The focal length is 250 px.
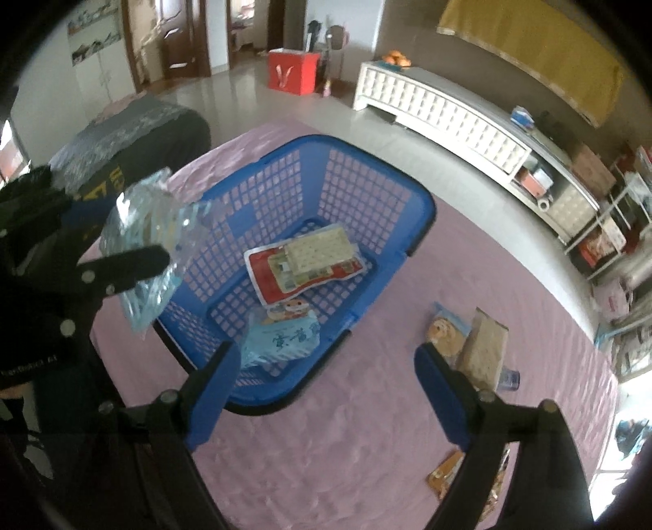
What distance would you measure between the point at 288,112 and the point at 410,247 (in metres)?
1.55

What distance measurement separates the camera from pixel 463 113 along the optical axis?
3.207 ft

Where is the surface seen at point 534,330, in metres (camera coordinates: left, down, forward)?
(-0.325, 0.084, 0.283)

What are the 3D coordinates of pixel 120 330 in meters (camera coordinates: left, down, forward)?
(0.258, 0.067, 0.227)

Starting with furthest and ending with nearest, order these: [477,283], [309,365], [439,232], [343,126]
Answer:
[343,126]
[439,232]
[477,283]
[309,365]

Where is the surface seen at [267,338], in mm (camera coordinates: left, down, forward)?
(50, 52, 203)

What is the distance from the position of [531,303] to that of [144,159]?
0.89 metres

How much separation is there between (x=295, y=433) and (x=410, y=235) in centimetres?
20.9

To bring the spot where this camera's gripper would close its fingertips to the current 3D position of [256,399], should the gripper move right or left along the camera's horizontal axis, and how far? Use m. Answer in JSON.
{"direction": "left", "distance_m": 0.039}

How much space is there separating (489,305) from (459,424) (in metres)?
0.30

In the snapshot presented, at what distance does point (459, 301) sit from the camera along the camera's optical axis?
0.29 m

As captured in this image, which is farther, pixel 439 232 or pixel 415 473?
pixel 439 232

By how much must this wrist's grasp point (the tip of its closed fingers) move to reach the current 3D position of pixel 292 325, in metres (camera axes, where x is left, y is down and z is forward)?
(0.031, 0.006, 0.084)

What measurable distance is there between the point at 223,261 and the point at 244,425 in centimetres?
17.3

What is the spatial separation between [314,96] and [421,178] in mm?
1061

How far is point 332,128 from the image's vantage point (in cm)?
124.1

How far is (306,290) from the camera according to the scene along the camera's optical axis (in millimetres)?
281

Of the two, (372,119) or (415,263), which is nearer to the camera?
(415,263)

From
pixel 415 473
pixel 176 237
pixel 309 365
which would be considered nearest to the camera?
pixel 176 237

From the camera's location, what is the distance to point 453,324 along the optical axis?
0.25 m

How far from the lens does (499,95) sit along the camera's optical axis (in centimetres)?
93.5

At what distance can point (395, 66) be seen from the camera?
3.378 ft

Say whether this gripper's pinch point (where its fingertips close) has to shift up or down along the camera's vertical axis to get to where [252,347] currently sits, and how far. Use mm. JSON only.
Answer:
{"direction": "down", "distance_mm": 23}

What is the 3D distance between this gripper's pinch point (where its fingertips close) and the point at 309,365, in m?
0.02

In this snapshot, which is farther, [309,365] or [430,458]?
[430,458]

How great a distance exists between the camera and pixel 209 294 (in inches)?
10.09

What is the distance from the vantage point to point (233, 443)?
0.635ft
